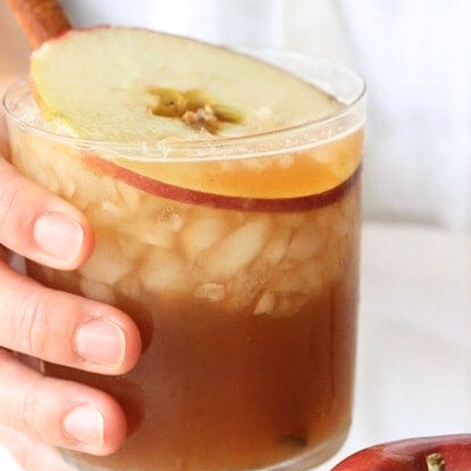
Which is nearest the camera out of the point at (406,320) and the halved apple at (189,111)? halved apple at (189,111)
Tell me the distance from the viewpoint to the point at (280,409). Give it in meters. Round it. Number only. 0.55
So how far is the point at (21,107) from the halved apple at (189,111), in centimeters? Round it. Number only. 4
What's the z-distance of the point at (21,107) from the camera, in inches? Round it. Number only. 21
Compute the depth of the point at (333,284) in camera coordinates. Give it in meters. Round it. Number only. 0.55
